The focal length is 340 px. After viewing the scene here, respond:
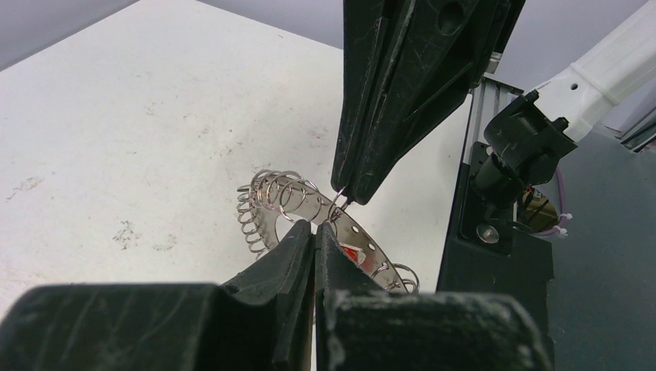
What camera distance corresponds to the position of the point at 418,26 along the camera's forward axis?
11.3 cm

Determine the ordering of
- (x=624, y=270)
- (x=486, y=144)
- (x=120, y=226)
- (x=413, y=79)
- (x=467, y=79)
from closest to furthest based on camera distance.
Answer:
(x=413, y=79) → (x=467, y=79) → (x=120, y=226) → (x=624, y=270) → (x=486, y=144)

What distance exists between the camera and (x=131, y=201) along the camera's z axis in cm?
40.4

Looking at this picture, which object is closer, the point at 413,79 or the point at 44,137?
the point at 413,79

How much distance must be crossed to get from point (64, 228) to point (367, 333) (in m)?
0.454

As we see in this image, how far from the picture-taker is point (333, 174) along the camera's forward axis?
15.0cm

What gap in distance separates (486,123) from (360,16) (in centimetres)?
55.2

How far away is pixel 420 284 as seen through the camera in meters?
0.389

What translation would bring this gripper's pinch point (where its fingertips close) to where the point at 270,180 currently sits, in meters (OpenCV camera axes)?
(-0.024, -0.022, 0.028)

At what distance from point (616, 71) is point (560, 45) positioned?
1.105 ft

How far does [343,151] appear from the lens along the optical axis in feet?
0.469

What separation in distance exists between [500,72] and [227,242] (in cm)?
61.2

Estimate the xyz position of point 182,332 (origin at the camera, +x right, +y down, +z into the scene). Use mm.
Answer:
(-13, 13, 31)

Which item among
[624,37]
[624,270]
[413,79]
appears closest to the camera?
[413,79]

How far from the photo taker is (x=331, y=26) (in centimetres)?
70.3

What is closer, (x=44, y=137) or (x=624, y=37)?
(x=624, y=37)

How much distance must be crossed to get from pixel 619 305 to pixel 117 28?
0.898 metres

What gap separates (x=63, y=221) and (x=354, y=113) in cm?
39.8

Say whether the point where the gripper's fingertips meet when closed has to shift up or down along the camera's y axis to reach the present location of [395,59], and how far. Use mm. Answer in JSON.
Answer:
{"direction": "up", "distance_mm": 64}

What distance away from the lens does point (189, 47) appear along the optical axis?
613mm

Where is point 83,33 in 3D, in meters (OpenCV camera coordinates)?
(-0.436, -0.280, 0.594)

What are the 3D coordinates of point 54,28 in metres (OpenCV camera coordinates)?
(-0.487, -0.288, 0.593)

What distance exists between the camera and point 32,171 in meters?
0.410

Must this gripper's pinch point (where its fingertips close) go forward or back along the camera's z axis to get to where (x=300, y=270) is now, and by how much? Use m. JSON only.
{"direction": "back", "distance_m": 0.055}

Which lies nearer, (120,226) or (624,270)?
(120,226)

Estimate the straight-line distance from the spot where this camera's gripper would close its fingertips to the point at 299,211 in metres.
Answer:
0.030

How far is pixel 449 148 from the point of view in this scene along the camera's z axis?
1.776ft
